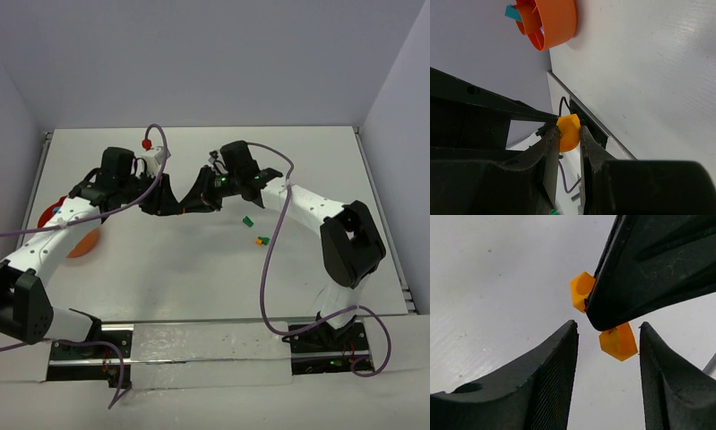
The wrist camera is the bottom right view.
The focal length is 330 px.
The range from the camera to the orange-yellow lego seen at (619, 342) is 5.8 in.
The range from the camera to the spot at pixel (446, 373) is 11.7 in.
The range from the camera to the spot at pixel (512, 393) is 2.9 in.
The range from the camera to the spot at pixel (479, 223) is 11.5 in.
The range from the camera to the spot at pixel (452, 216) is 11.1 in.
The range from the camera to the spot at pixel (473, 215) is 11.4 in.
